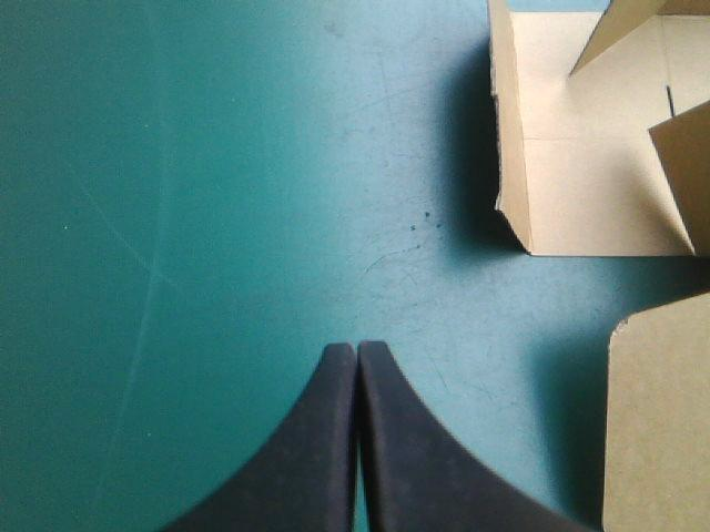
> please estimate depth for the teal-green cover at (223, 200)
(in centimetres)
I'd say 34.6 centimetres.
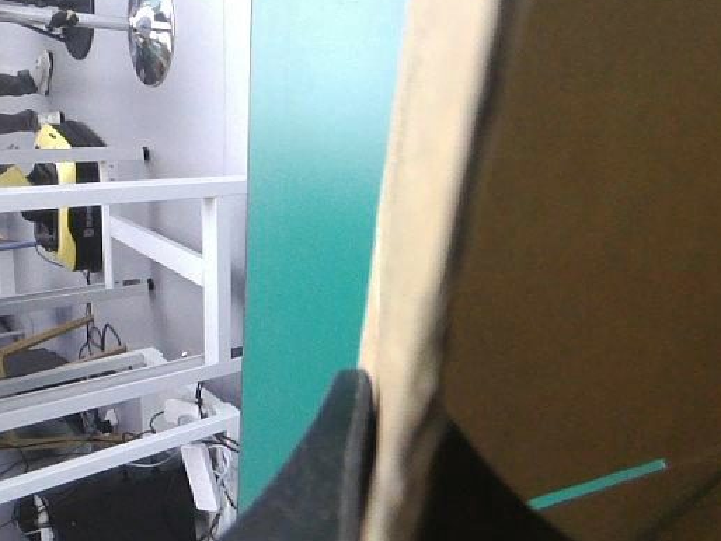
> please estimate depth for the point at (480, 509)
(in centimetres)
I'd say 7.6 centimetres.
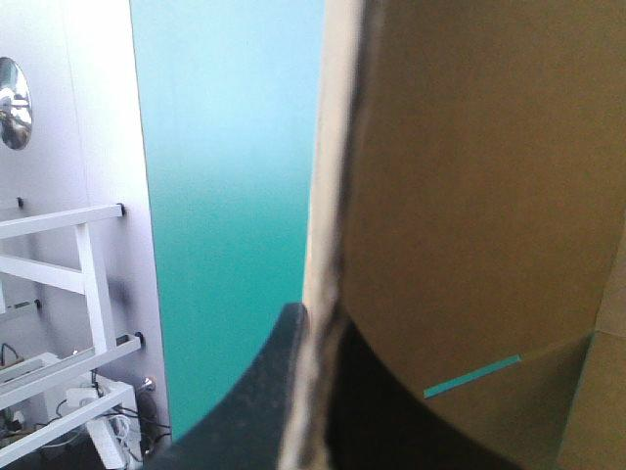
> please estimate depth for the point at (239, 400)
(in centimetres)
I'd say 7.6 centimetres.
